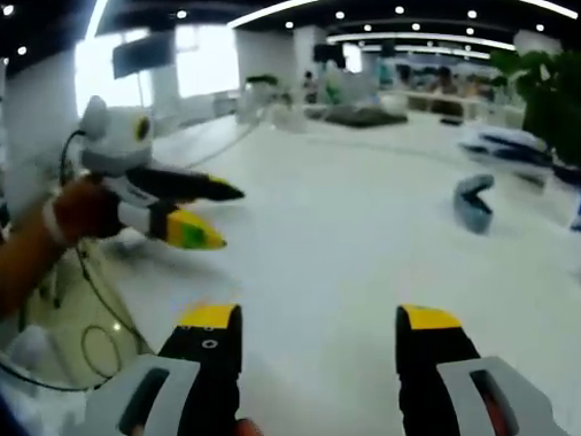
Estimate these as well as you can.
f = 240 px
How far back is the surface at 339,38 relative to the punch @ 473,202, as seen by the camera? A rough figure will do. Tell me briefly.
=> Approximately 173 inches.
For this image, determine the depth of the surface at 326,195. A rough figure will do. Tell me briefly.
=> Its depth is about 12 inches.
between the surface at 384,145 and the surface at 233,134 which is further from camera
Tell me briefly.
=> The surface at 233,134 is farther.
